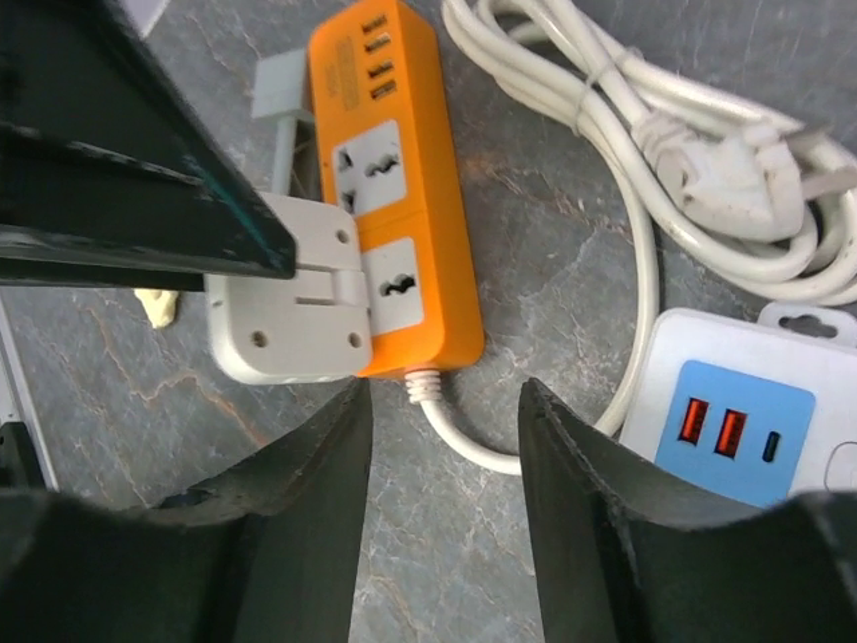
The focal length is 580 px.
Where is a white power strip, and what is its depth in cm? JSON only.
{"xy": [774, 414], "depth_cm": 15.2}
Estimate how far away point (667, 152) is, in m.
0.17
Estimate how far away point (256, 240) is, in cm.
16.7
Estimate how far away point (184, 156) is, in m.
0.15
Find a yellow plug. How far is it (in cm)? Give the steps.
Location: (384, 141)
Opposite edges: (324, 198), (456, 176)
Span in pixels = sqrt((456 - 324)^2 + (198 - 176)^2) = 134 px
Physical span: about 5.5 cm
Distance from the camera = focal length * physical span / span in pixels = 580 * 5.5 / 134 = 23.8 cm
